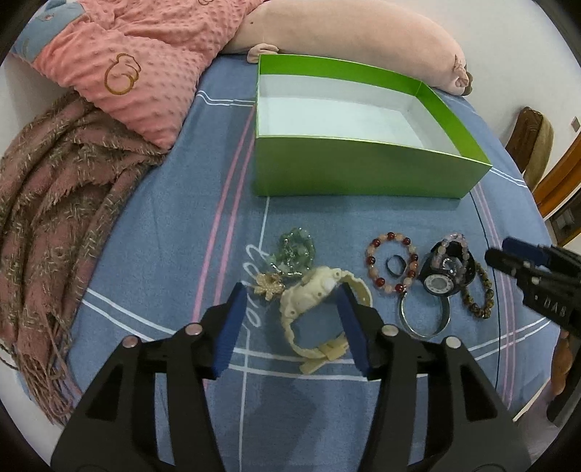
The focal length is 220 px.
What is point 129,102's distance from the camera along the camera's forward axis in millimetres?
159

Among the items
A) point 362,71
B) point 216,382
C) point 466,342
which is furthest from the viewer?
point 362,71

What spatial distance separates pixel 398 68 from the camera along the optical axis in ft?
1.24

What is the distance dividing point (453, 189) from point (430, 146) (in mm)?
104

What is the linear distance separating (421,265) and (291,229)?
132 mm

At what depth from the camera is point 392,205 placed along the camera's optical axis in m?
0.22

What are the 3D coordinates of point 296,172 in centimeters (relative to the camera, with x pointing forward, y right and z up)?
(18.1, 0.5, 4.9)

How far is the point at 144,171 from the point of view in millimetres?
203

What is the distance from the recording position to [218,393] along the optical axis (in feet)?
0.41

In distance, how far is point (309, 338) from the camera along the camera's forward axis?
15.3 centimetres

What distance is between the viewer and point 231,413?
11.8 cm

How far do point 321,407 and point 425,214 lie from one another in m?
0.22

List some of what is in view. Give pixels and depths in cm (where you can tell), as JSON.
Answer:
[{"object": "cream watch", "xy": [309, 292], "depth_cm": 13.1}, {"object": "red bead bracelet", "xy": [390, 264]}, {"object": "pink dotted pillow", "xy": [138, 58]}, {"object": "brown fringed shawl", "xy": [47, 203]}, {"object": "wooden chair", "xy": [530, 142]}, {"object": "empty green box", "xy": [359, 174], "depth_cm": 18.9}]

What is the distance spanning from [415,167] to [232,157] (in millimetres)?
191

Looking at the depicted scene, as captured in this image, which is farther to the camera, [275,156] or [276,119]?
[276,119]

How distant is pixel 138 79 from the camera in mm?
156

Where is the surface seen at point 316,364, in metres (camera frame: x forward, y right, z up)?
(0.131, 0.017, -0.090)

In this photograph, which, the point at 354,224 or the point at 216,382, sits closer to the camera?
the point at 216,382
